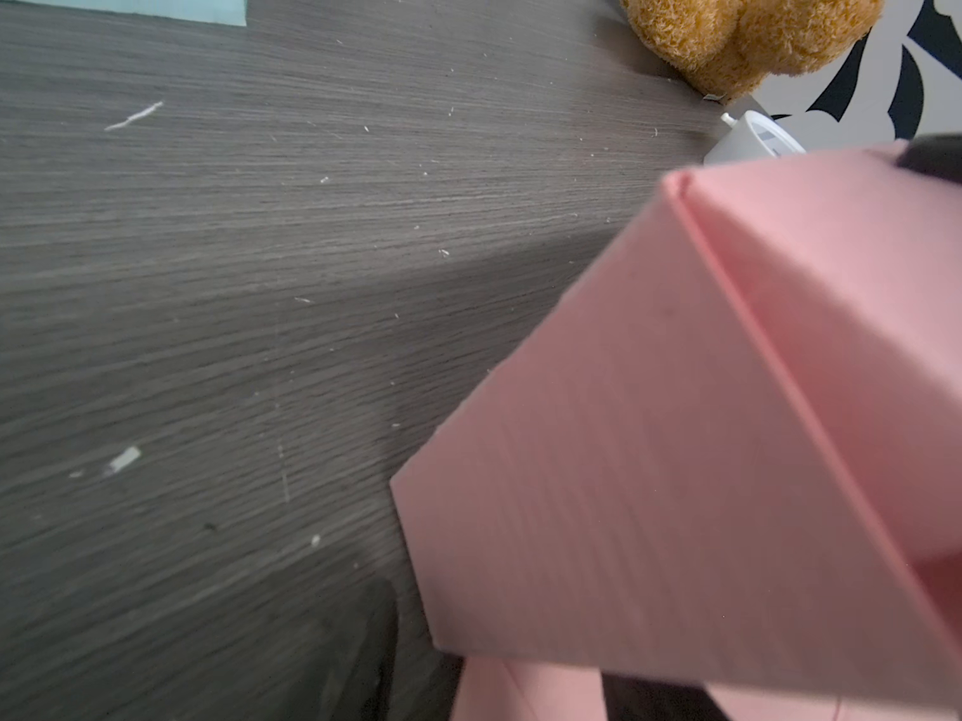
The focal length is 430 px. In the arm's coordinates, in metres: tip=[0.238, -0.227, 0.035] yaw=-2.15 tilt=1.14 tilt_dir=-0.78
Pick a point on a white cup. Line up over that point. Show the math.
White cup: at (758, 139)
Going straight down, the gripper lands at: (488, 608)
Gap right in the picture ≈ 0.206 m
Gap up in the picture ≈ 0.295 m
Picture right, in the arm's axes = (cos(yaw), sin(yaw)) = (cos(-2.15), sin(-2.15)) = (-0.547, -0.837)
Picture up, in the arm's axes = (-sin(yaw), cos(yaw)) = (0.837, -0.547)
Move = gap right × picture right + gap up × picture up = 0.206 × (-0.547, -0.837) + 0.295 × (0.837, -0.547) = (0.134, -0.334) m
Goal = tip + move = (0.238, -0.227) + (0.134, -0.334) = (0.372, -0.561) m
Length of the move = √(0.134² + (-0.334)²) = 0.360 m
Lined up already (within 0.02 m)? 0.360 ≥ 0.02, so no
